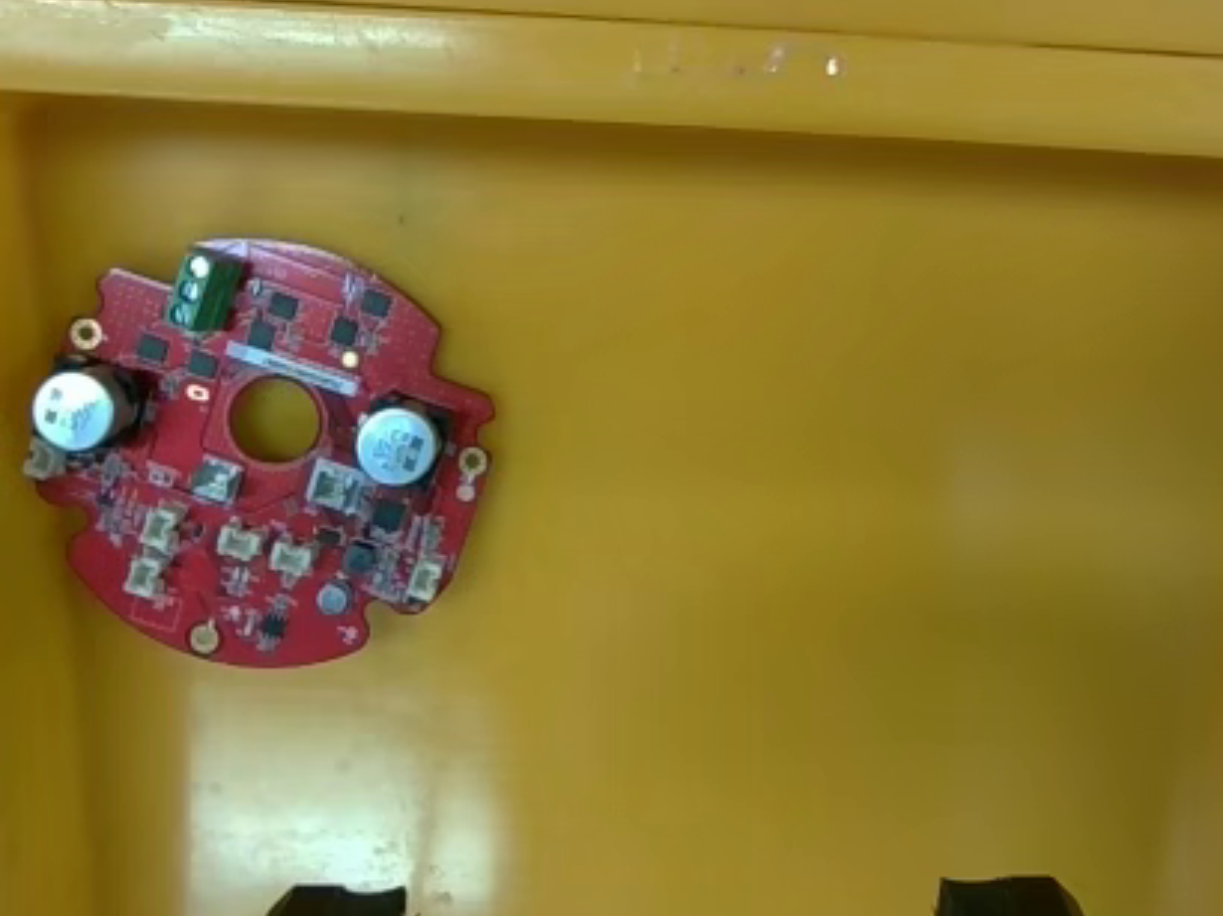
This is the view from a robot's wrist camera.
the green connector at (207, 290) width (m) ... 0.011
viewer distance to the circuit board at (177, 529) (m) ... 0.246
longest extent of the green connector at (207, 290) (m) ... 0.017
